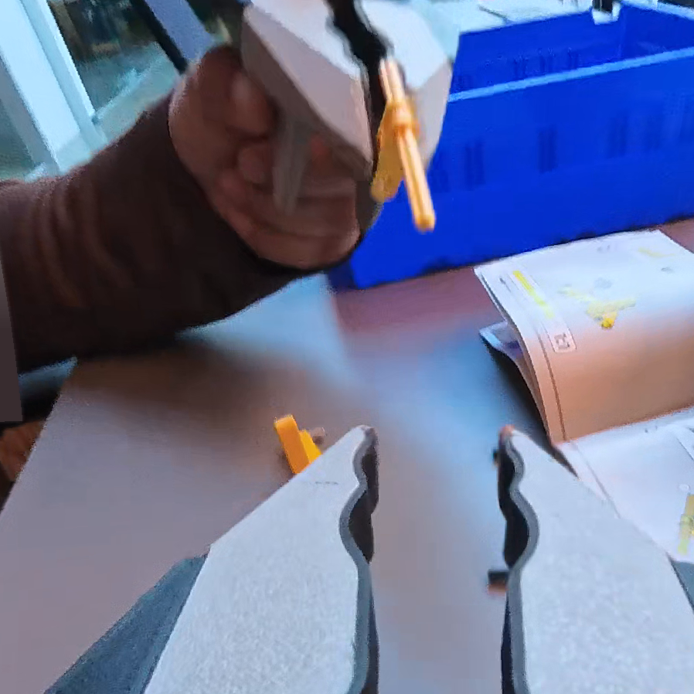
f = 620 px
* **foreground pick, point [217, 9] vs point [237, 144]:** Point [217, 9].
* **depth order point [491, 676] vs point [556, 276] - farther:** Point [556, 276].
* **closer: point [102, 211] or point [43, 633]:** Point [43, 633].
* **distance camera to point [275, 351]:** 395 mm.
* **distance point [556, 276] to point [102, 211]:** 234 mm.
